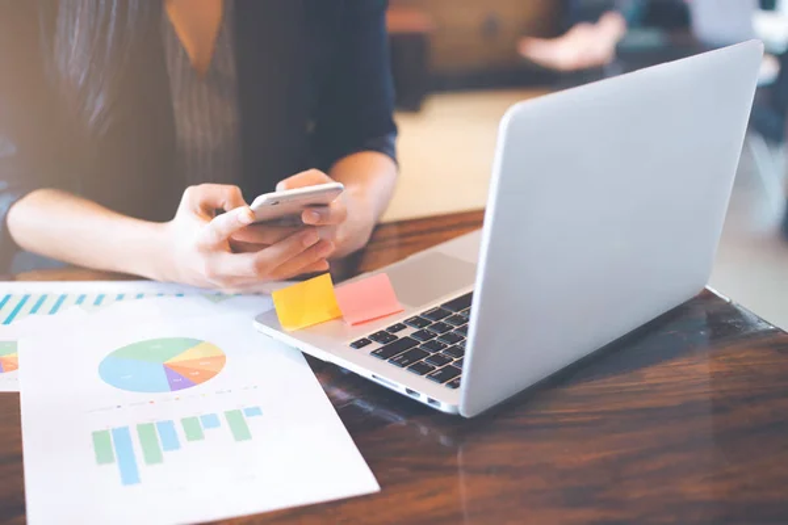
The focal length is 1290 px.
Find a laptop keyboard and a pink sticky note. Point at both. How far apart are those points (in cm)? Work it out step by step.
Laptop keyboard: pixel (426, 343), depth ≈ 101.8 cm
Pink sticky note: pixel (367, 299), depth ≈ 108.1 cm
Difference in the image plane ≈ 5.8 cm
Depth difference = 108.1 − 101.8 = 6.3 cm
Distance = √(difference in the image plane² + depth difference²) = √(5.8² + 6.3²) = 8.6 cm
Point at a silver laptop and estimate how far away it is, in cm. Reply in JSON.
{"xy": [564, 239], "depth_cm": 92.1}
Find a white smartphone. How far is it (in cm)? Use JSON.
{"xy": [294, 202], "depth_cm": 103.2}
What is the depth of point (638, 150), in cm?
94.9
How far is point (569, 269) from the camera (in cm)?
94.3
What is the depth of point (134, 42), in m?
1.425
